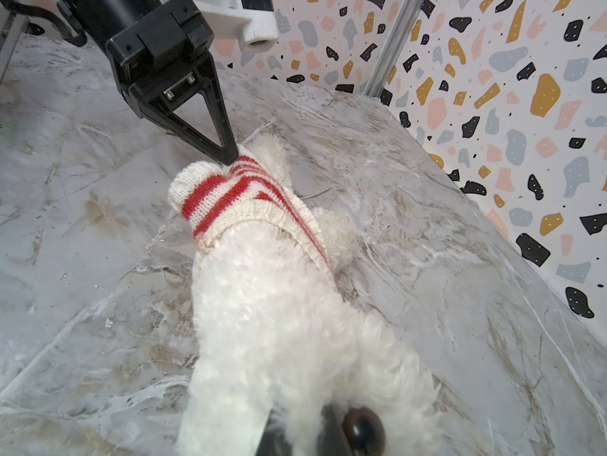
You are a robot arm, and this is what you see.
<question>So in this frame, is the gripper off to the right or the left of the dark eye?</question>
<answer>Left.</answer>
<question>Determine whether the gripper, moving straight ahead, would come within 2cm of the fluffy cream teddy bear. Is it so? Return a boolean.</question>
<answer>True</answer>
